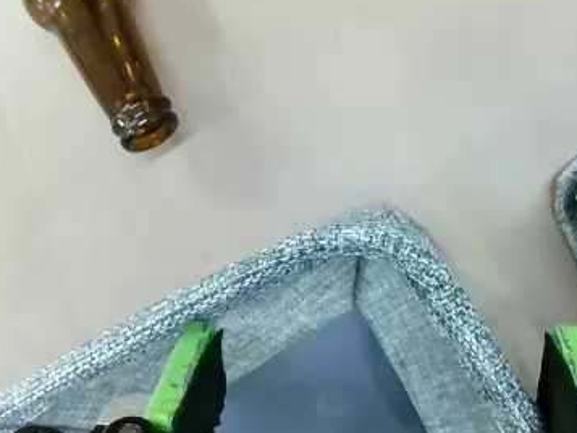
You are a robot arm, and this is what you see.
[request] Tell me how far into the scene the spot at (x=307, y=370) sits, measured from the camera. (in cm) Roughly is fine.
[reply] 24 cm
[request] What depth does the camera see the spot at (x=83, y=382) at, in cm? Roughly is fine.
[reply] 14 cm
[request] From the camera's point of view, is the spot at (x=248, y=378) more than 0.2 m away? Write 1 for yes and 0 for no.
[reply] 1
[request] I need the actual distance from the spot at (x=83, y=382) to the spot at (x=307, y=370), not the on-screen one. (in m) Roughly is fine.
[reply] 0.12 m
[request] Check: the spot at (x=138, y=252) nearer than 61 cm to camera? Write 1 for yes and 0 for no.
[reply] 1
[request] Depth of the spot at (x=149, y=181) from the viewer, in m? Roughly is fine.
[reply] 0.26 m
